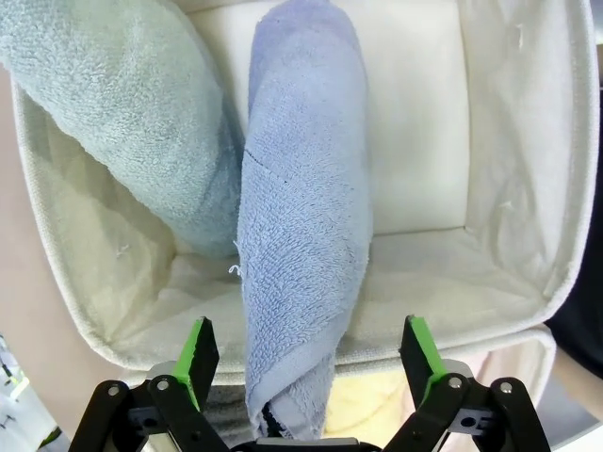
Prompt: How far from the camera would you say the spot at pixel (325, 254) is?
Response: Approx. 13.0 centimetres.

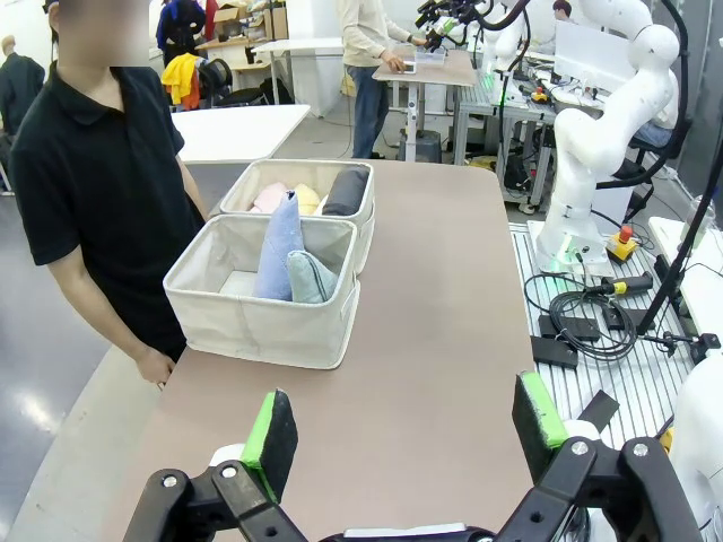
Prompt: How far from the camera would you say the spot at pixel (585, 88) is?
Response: Approx. 203.7 centimetres.

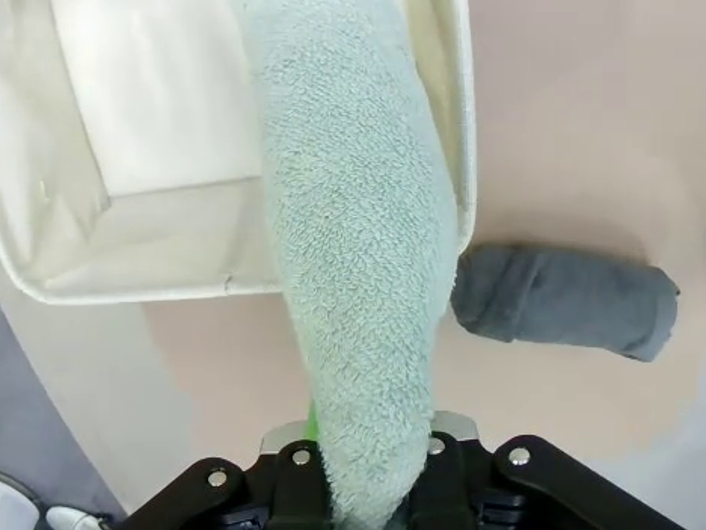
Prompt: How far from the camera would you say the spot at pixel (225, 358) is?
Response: Approx. 52.0 centimetres.

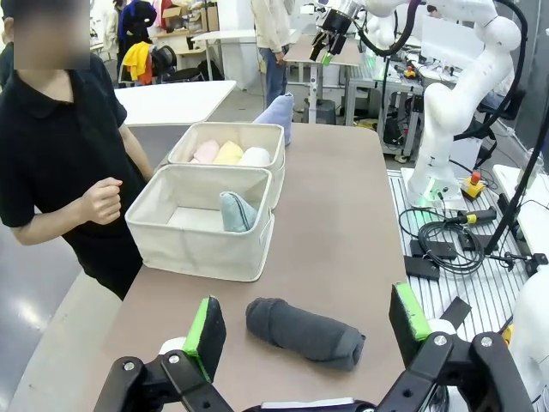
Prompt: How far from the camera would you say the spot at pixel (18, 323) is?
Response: Approx. 139.8 centimetres.

